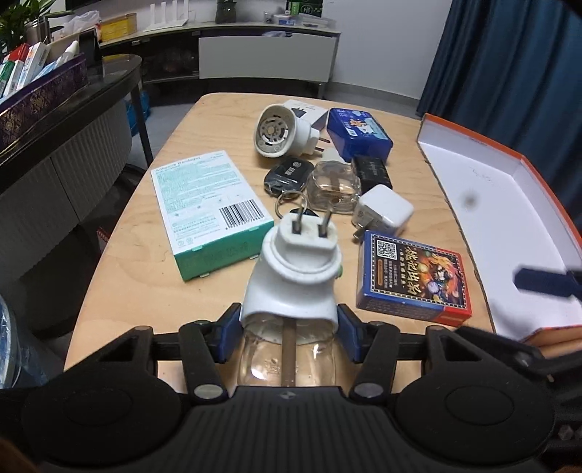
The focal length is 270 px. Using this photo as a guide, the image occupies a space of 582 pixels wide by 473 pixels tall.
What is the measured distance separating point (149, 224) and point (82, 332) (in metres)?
0.104

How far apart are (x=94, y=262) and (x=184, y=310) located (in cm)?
42.6

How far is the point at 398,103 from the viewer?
1.447 m

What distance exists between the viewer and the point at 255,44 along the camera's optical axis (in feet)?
2.881

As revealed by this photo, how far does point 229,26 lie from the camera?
0.853m

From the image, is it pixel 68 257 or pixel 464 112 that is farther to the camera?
pixel 464 112

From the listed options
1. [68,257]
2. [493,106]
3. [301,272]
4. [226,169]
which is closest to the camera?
[301,272]

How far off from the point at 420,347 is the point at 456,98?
162.3cm

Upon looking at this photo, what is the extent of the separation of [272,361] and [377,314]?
3.19 inches

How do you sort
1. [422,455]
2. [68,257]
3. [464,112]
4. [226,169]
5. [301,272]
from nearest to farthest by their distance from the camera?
[422,455] → [301,272] → [226,169] → [68,257] → [464,112]

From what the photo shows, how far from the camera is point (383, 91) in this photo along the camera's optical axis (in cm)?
146.8

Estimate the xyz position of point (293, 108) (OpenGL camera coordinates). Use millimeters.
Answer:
(3, 170, -296)

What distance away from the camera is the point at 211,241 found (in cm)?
15.7

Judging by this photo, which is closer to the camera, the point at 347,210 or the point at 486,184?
the point at 347,210

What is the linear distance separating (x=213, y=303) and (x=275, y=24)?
4.171 feet

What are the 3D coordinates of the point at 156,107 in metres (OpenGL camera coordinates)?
(-0.733, 0.772, -1.197)

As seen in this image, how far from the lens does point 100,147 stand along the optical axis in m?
0.366

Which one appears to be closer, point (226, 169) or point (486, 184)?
point (226, 169)

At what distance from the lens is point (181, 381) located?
0.132 m

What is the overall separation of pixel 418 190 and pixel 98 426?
29.5 centimetres

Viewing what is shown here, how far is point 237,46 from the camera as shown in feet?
2.875

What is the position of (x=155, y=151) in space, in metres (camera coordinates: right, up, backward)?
(-0.534, 0.383, -0.925)

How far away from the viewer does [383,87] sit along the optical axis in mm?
1459
